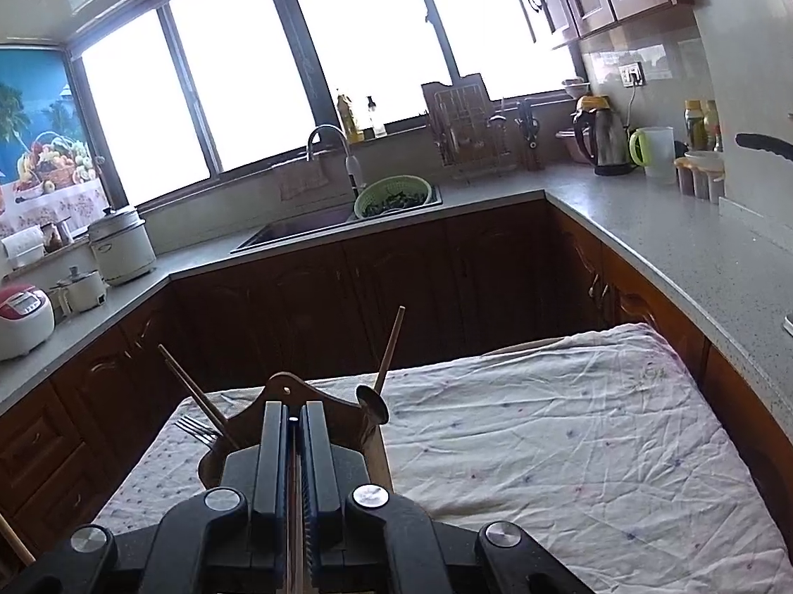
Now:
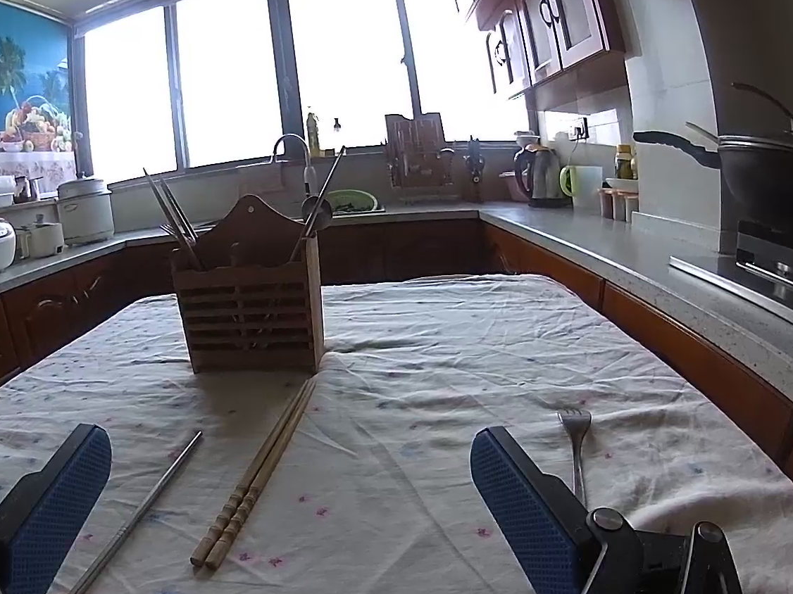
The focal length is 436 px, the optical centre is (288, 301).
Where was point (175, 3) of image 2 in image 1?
[168, 3]
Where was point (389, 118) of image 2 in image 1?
[426, 88]
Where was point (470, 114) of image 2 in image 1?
[512, 66]
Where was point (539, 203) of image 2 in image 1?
[607, 170]
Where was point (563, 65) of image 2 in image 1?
[617, 16]
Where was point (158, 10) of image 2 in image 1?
[152, 13]
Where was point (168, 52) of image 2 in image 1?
[173, 55]
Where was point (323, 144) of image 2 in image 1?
[360, 125]
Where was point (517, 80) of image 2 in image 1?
[560, 29]
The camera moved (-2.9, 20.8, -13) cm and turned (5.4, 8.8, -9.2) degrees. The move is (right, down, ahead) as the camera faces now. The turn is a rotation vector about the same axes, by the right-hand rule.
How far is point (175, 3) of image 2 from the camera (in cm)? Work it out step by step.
Match in image 1: (168, 3)
Lens distortion: too large to triangulate
Depth ≈ 209.6 cm
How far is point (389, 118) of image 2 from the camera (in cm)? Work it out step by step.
Match in image 1: (426, 88)
Lens distortion: too large to triangulate
Depth ≈ 186.7 cm
